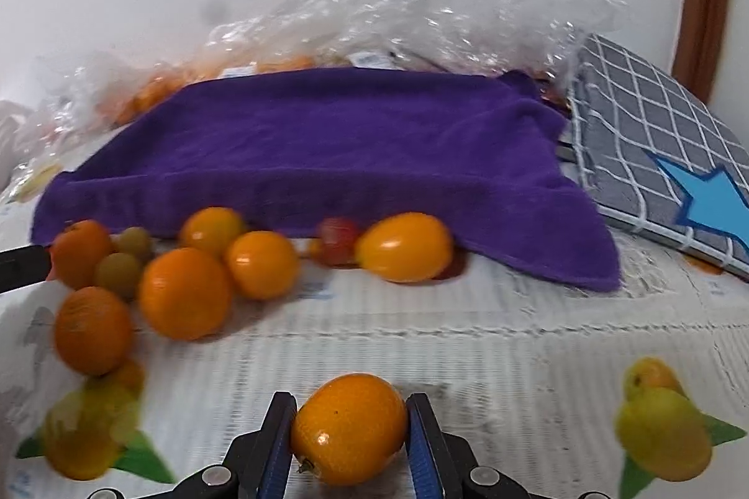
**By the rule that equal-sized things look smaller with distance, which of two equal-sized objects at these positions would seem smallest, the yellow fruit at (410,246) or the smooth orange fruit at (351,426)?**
The yellow fruit

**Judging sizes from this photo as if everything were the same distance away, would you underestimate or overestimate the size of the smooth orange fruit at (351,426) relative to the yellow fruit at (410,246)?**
Overestimate

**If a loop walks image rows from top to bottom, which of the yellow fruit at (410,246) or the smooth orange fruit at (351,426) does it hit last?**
The smooth orange fruit

